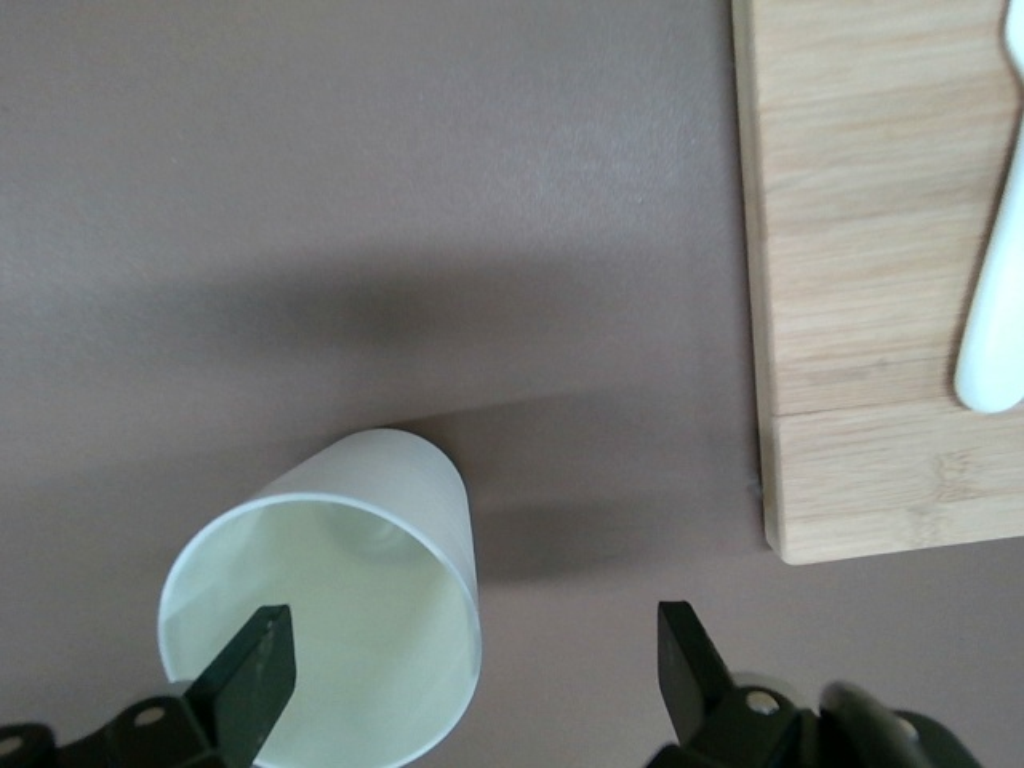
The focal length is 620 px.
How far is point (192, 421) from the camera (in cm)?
21.4
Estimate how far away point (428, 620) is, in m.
0.189
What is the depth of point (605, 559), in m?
0.226
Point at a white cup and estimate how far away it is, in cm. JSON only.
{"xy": [357, 540], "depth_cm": 22.5}
